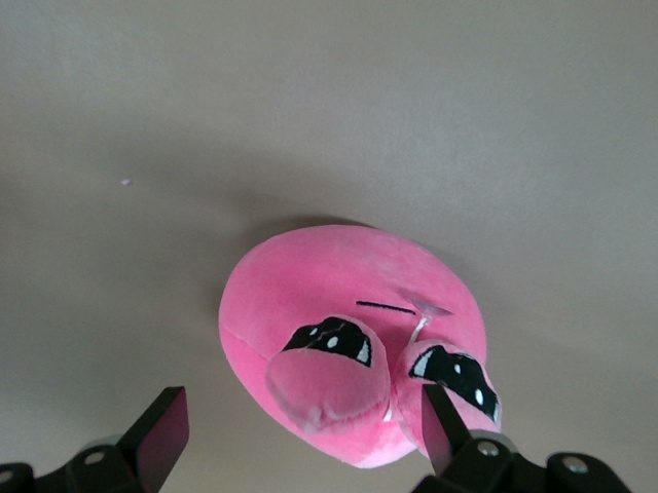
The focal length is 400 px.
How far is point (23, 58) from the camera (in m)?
0.315
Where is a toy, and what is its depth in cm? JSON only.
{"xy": [343, 317], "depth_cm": 19.7}
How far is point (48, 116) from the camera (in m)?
0.324
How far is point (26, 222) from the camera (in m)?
0.344
